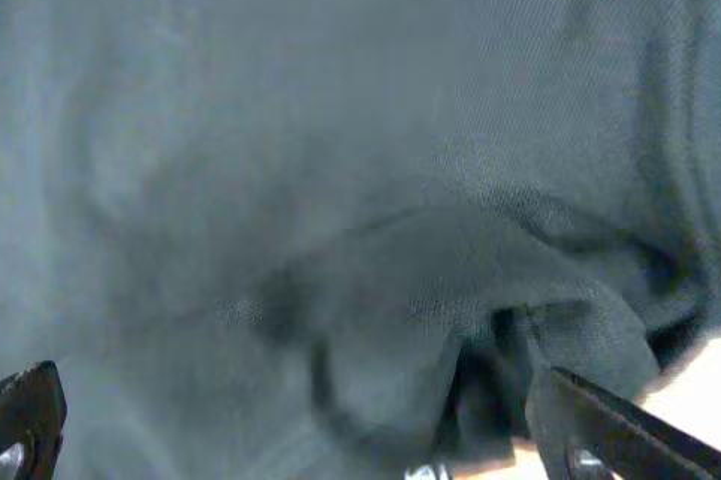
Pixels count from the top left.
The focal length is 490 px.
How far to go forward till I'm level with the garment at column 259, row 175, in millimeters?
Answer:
About 80 millimeters, forward only.
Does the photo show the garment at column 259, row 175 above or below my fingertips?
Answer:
In the photo, the garment at column 259, row 175 is above the fingertips.
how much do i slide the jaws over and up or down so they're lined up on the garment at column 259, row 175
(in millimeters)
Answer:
That's 16 millimeters left and 14 millimeters up.
